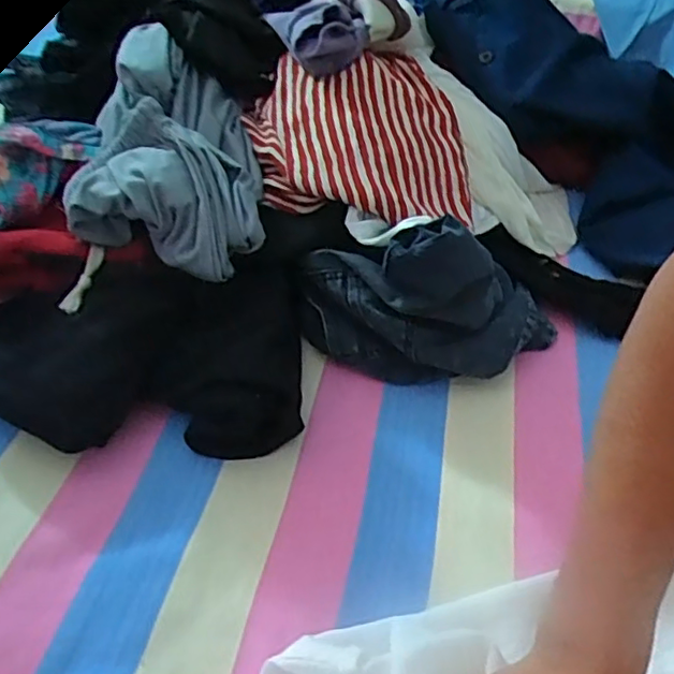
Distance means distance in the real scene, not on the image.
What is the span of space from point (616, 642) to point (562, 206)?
56.7cm

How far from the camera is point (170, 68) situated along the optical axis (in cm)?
61.2

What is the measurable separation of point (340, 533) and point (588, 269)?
402 millimetres

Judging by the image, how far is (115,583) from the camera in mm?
430

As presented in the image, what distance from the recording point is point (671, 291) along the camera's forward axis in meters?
0.318

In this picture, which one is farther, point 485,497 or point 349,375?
point 349,375

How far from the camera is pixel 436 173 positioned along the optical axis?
23.08 inches

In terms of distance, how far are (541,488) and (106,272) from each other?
38.6cm

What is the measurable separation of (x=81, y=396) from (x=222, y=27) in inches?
15.79

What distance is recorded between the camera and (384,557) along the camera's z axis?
0.464 meters

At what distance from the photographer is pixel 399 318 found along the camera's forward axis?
0.530m

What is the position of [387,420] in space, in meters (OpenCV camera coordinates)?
(0.042, 0.069, 0.549)

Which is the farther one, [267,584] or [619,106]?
[619,106]

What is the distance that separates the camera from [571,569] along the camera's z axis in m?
0.333

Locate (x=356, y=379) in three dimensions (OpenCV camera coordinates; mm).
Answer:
(17, 36, 567)

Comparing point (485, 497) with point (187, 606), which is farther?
point (485, 497)

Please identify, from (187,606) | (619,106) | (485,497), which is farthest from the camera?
(619,106)

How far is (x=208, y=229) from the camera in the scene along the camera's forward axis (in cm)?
52.2

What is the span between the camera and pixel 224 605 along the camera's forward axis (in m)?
0.431

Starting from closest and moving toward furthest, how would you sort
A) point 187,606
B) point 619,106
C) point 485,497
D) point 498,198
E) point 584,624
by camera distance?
point 584,624 < point 187,606 < point 485,497 < point 498,198 < point 619,106

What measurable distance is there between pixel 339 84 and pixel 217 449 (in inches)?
13.60

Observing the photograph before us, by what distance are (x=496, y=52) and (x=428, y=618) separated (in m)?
0.582

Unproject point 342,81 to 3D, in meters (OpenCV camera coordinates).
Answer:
(0.005, -0.235, 0.608)
